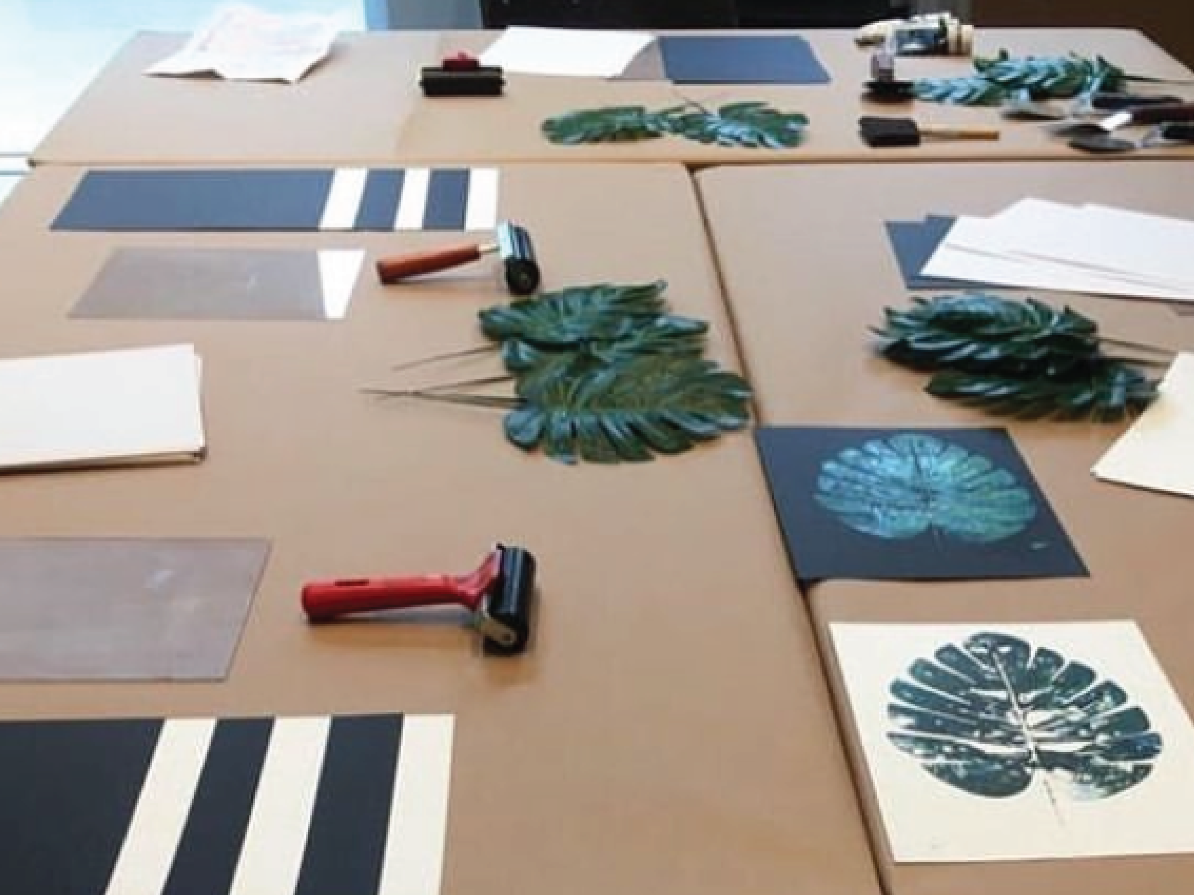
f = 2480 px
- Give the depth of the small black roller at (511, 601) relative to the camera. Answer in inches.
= 74.2
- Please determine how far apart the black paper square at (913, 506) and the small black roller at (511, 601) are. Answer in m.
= 0.377
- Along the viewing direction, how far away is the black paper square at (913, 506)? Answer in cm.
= 206.9
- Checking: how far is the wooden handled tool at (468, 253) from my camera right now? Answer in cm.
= 247.1
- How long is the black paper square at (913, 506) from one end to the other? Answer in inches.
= 9.8
